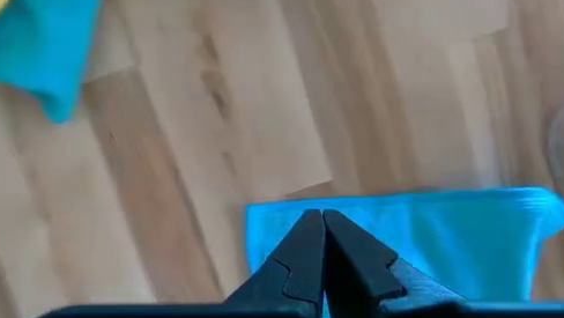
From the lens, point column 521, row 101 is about 23 cm away.
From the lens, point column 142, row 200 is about 24 cm away.
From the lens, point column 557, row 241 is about 23 cm away.
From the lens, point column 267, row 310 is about 4 cm away.
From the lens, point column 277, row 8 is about 22 cm away.
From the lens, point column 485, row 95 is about 23 cm away.
